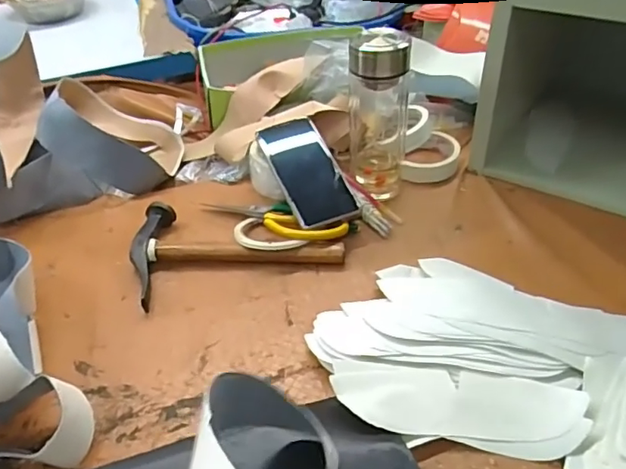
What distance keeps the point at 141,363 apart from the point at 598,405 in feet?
1.320

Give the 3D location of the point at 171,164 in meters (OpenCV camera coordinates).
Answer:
(-0.210, -0.104, 0.808)

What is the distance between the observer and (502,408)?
0.445 meters

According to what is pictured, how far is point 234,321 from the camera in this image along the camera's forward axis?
1.814 ft

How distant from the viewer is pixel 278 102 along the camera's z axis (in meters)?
0.777

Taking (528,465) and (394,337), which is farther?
(394,337)

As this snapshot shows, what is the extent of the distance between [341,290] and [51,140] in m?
0.409

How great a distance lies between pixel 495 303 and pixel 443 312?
0.171ft

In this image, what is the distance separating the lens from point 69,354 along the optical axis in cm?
53.1

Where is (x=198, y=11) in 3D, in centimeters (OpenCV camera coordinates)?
(-26.1, -51.0, 124.7)

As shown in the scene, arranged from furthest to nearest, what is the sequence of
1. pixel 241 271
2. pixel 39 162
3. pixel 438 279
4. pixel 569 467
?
1. pixel 39 162
2. pixel 241 271
3. pixel 438 279
4. pixel 569 467

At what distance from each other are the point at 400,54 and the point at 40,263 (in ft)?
1.533

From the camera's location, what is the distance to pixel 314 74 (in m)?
0.757

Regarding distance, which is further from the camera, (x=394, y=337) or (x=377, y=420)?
(x=394, y=337)

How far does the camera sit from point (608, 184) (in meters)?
0.883

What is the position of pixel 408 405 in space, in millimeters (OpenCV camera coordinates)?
(78, 140, 446)

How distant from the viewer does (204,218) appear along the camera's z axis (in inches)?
26.85

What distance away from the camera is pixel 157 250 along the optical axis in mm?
609

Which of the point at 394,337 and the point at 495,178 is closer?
the point at 394,337

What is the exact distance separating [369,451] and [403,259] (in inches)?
9.51

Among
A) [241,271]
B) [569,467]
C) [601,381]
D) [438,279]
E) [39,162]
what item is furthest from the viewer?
[39,162]

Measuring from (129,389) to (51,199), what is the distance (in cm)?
32.4

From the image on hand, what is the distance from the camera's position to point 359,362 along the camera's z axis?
0.471 meters
